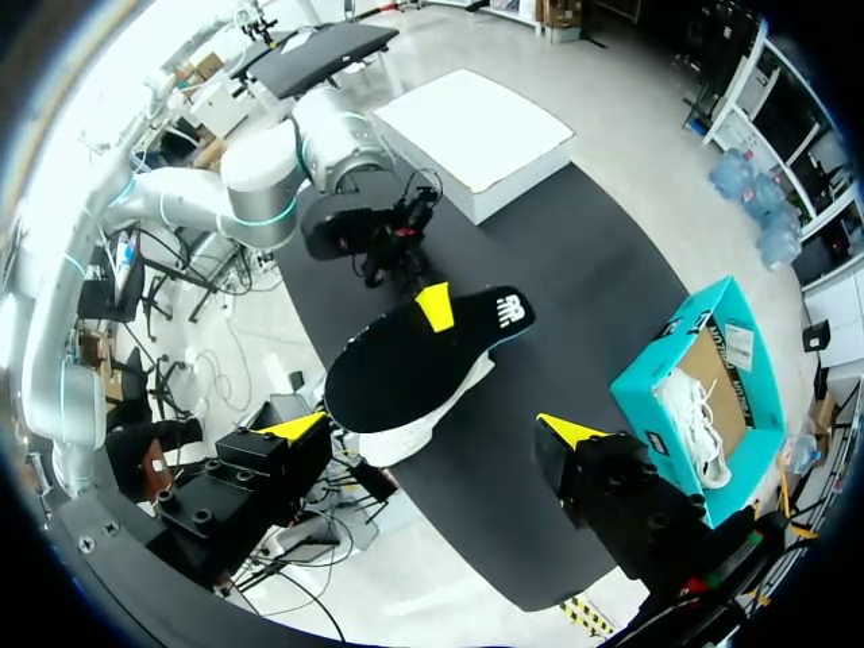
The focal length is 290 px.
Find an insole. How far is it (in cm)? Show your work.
Location: (400, 370)
Opposite edges: (396, 309), (453, 394)
Apparent span = √((453 − 396)² + (394 − 309)²) = 102 px
Physical span ≈ 8.4 cm
Depth = focal length × physical span / apparent span = 290 × 8.4 / 102 = 23.9 cm
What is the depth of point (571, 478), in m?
0.07
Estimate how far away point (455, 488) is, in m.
0.45
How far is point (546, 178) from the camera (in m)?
0.54
